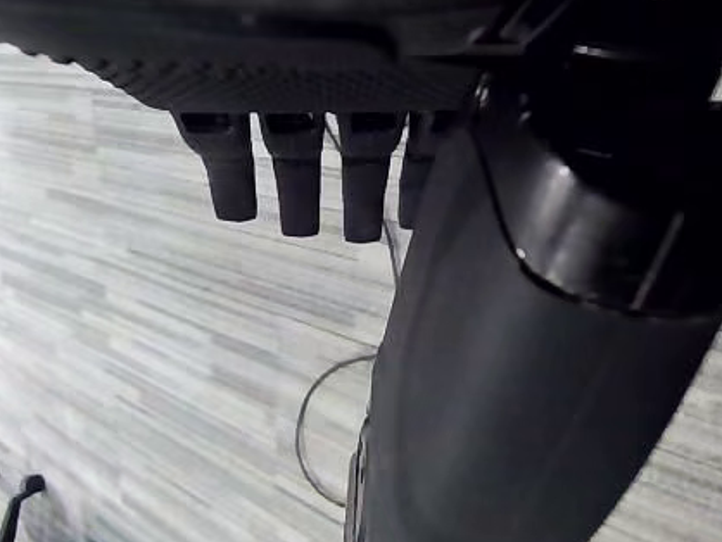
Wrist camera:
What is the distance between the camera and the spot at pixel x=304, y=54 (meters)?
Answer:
0.062
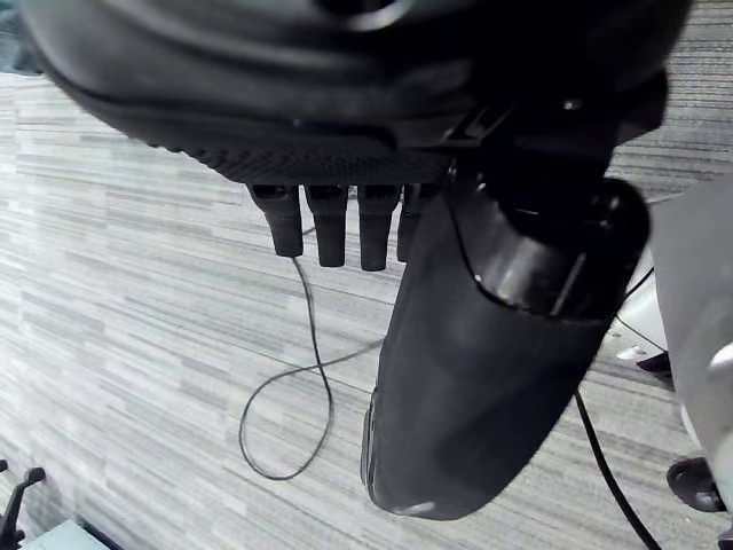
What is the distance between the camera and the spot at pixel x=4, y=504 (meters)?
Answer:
1.588
